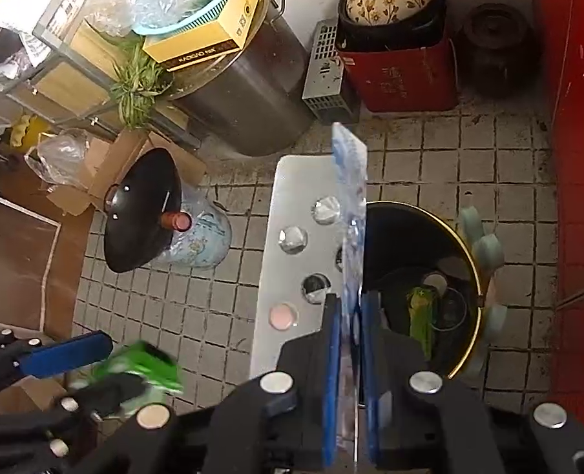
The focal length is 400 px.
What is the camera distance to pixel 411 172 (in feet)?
3.232

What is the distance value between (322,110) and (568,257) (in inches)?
29.54

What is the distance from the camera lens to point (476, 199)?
0.883m

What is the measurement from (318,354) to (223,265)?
1.126 meters

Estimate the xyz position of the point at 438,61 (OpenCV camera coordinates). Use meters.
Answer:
(0.327, -0.403, 0.803)

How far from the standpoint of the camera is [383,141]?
3.440 ft

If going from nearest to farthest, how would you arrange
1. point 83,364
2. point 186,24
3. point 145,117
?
point 83,364, point 186,24, point 145,117

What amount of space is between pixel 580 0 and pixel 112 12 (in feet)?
3.082

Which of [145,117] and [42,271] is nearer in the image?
[145,117]

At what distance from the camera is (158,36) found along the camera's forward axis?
790 millimetres

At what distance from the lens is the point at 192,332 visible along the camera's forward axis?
119.2 cm

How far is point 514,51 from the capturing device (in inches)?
28.70

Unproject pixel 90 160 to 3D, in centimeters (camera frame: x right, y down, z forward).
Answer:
(-71.7, -25.1, 124.9)

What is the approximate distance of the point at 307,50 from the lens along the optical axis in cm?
114.6

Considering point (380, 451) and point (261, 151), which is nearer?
point (380, 451)

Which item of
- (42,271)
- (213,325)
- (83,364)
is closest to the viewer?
(83,364)

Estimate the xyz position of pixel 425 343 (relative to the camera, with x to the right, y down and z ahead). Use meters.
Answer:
(0.204, 0.169, 0.582)

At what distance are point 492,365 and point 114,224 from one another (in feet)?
3.359

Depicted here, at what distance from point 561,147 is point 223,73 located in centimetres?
74.0

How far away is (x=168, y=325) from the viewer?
4.102 feet

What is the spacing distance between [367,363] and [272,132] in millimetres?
1094

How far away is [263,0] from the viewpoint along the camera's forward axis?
0.845 metres
